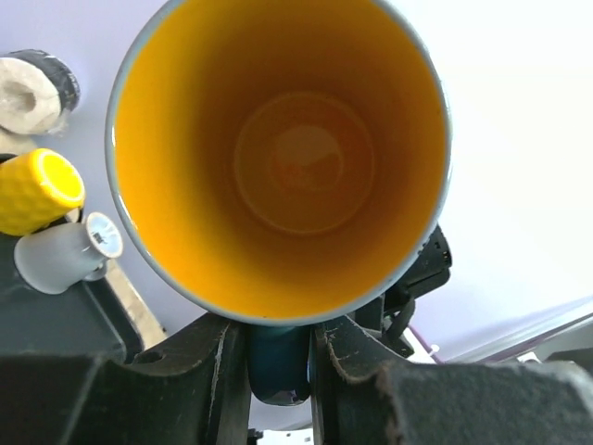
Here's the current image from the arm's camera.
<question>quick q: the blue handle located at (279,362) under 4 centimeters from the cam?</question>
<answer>nope</answer>
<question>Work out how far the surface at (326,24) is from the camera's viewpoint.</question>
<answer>10.4 centimeters, roughly.</answer>
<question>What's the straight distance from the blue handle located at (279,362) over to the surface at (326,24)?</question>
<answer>10.1 centimeters or so.</answer>
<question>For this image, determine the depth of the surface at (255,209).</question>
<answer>Around 16.0 centimeters.</answer>
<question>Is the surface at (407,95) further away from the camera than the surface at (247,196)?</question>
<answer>nope</answer>
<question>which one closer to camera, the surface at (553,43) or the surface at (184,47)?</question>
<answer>The surface at (184,47) is nearer the lens.</answer>
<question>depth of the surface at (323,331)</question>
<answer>It's 9.0 centimeters away.</answer>
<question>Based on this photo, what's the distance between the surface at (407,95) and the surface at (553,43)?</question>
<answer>Somewhere around 71.1 centimeters.</answer>
